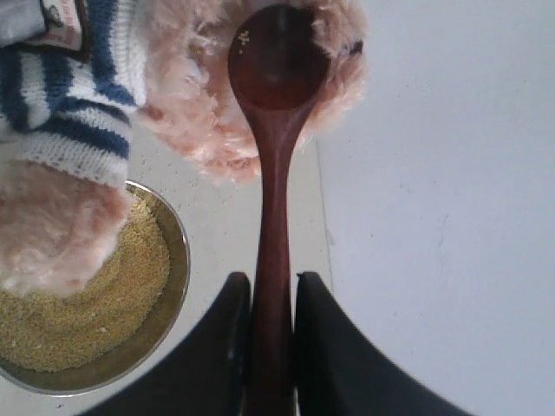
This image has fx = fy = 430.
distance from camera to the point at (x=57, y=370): 278 millimetres
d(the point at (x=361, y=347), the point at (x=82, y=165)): 130 millimetres
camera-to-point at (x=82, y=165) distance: 166 millimetres
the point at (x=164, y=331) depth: 313 millimetres
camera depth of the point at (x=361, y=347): 81 millimetres
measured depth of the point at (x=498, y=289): 425 millimetres
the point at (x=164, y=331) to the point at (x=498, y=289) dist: 321 millimetres
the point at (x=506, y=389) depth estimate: 440 millimetres
